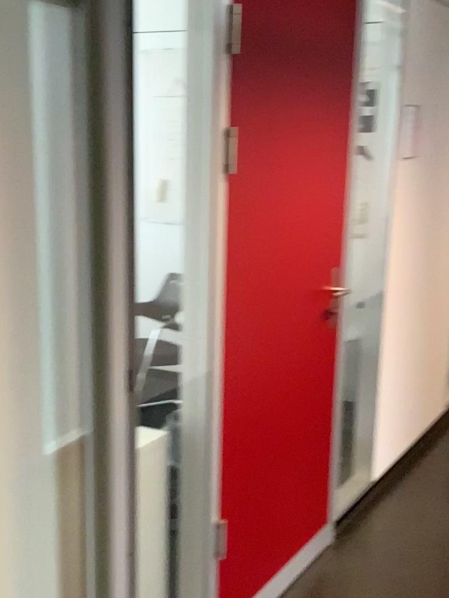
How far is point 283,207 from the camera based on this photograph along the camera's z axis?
2.68 meters

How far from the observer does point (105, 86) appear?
184cm

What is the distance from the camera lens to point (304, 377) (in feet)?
10.6

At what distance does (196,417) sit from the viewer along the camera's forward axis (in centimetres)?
244

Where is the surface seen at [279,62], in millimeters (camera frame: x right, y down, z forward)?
(156, -678, 2578)

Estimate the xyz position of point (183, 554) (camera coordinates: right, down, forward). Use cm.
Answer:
(-12, 74, 250)

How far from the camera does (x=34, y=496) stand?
1798mm

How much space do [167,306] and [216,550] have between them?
0.93 m

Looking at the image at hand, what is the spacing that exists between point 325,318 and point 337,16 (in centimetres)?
105

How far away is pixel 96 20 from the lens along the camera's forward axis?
1.80m

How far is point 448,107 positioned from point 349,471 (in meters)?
2.02

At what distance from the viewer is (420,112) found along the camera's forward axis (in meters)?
3.96

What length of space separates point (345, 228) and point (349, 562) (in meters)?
1.31

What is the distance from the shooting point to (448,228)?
15.1 ft

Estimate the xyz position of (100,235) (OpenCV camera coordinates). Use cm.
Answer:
(-26, -13, 189)

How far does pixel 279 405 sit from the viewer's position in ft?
9.57
